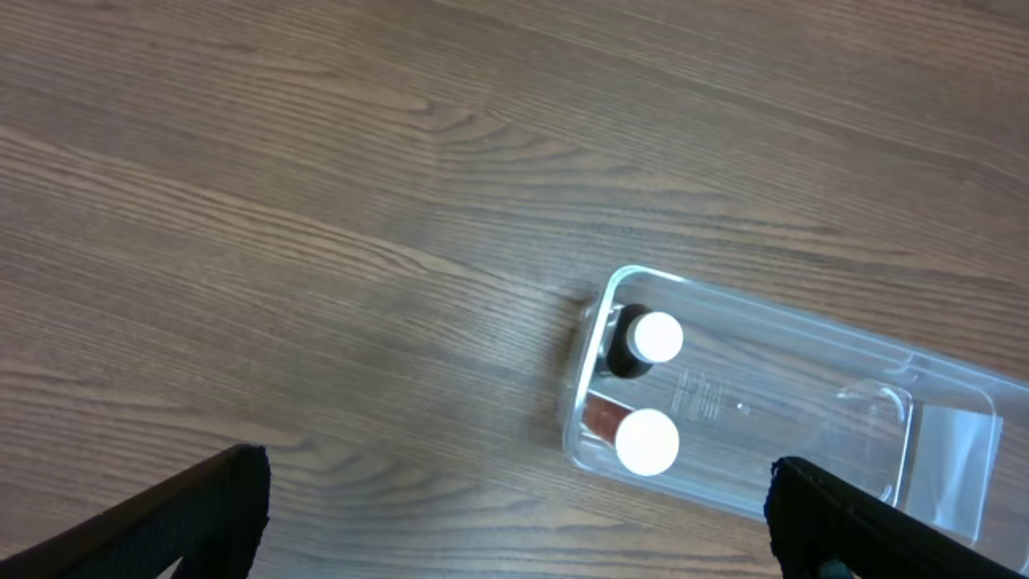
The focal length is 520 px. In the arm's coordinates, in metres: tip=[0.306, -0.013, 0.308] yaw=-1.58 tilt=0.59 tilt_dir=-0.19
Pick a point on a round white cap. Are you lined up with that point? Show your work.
Round white cap: pixel (648, 433)
Where the gripper would land: (467, 385)
Error right in the image ≈ 0.092 m
Error up in the image ≈ -0.018 m
Image right, in the arm's axes = (cos(yaw), sin(yaw)) = (cos(-1.58), sin(-1.58)) = (-0.009, -1.000)
Image up, in the arm's axes = (-sin(yaw), cos(yaw)) = (1.000, -0.009)
Move = error right × image right + error up × image up = 0.092 × (-0.009, -1.000) + (-0.018) × (1.000, -0.009) = (-0.019, -0.092) m
Target = tip + move = (0.306, -0.013) + (-0.019, -0.092) = (0.287, -0.105) m
Distance to move = √((-0.019)² + (-0.092)²) = 0.094 m
Lined up (within 0.02 m)? 0.094 ≥ 0.02, so no
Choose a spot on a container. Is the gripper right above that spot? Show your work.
Container: pixel (780, 385)
Where the gripper would land: (467, 385)
Error right in the image ≈ 0.260 m
Error up in the image ≈ -0.001 m
Image right, in the arm's axes = (cos(yaw), sin(yaw)) = (cos(-1.58), sin(-1.58)) = (-0.009, -1.000)
Image up, in the arm's axes = (-sin(yaw), cos(yaw)) = (1.000, -0.009)
Move = error right × image right + error up × image up = 0.260 × (-0.009, -1.000) + (-0.001) × (1.000, -0.009) = (-0.003, -0.260) m
Target = tip + move = (0.306, -0.013) + (-0.003, -0.260) = (0.303, -0.273) m
Distance to move = √((-0.003)² + (-0.260)²) = 0.260 m
Lined up (within 0.02 m)? 0.260 ≥ 0.02, so no
